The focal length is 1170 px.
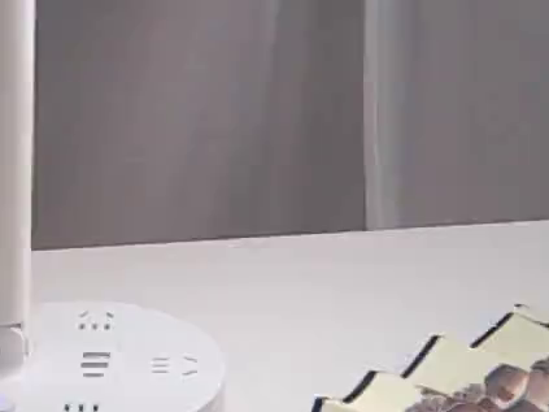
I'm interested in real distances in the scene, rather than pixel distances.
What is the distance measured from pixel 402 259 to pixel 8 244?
30.9 centimetres

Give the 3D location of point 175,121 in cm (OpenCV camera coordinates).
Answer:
(-12.5, -10.9, 151.4)

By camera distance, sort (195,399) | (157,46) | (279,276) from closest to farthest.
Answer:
(195,399)
(279,276)
(157,46)

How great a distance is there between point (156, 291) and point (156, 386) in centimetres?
17.5

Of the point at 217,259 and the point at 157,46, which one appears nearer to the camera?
the point at 217,259

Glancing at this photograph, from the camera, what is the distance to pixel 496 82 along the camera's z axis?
1.53 metres

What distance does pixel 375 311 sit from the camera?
680 mm

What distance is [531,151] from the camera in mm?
1557

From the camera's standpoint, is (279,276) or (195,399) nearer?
(195,399)

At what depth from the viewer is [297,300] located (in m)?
0.69

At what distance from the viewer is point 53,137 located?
1.49 meters

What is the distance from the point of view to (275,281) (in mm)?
716

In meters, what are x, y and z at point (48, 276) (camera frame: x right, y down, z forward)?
(-0.138, 0.043, 0.711)

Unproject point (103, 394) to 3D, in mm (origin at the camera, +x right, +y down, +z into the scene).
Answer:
(-75, 83, 512)

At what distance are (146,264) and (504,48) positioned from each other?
0.89 meters

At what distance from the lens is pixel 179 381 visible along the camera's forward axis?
1.738 ft

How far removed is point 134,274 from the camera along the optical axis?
71.7 cm

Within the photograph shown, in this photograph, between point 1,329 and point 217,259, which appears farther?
point 217,259

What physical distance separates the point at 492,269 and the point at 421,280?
0.05 m

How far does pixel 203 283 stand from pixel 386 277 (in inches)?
4.27

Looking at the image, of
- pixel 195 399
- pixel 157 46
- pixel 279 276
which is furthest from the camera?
pixel 157 46

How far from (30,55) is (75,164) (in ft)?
3.33

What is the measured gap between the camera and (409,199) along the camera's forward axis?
1.56m
